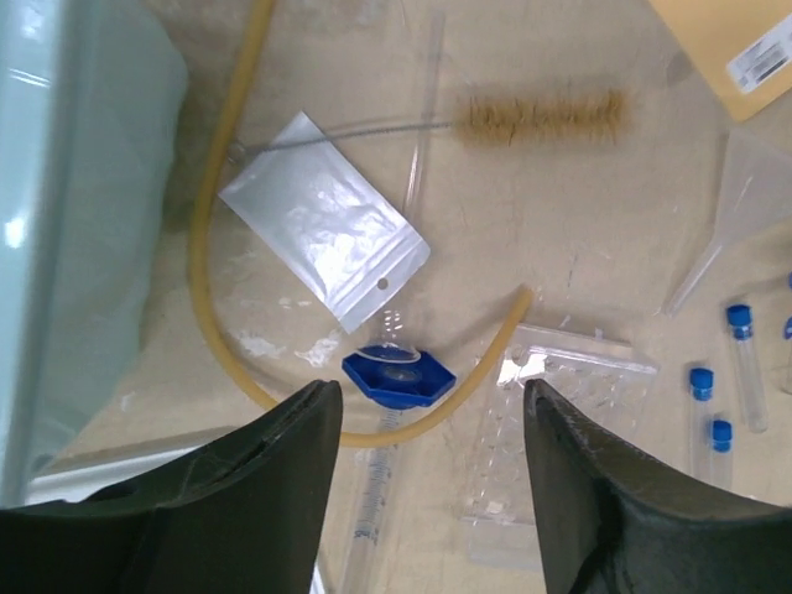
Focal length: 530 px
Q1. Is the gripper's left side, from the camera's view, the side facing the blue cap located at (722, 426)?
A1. No

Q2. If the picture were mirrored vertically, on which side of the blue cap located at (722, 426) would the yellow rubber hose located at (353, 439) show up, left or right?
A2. Left

